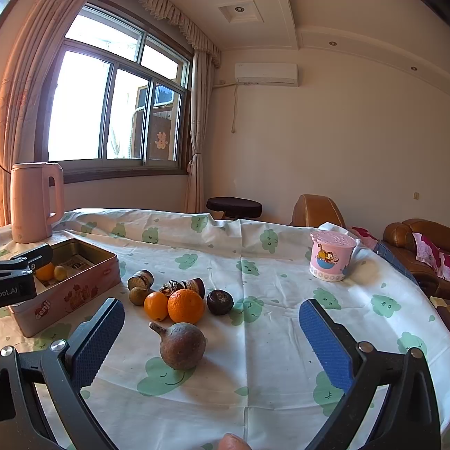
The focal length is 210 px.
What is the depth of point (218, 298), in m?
0.28
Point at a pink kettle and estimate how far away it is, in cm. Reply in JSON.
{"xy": [30, 205], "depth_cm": 40.9}
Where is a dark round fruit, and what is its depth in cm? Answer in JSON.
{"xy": [218, 300], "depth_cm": 27.9}
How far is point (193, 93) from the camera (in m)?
2.04
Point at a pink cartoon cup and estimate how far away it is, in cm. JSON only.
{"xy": [332, 247], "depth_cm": 35.9}
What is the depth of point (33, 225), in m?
0.43
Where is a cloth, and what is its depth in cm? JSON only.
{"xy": [259, 385], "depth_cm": 16.8}
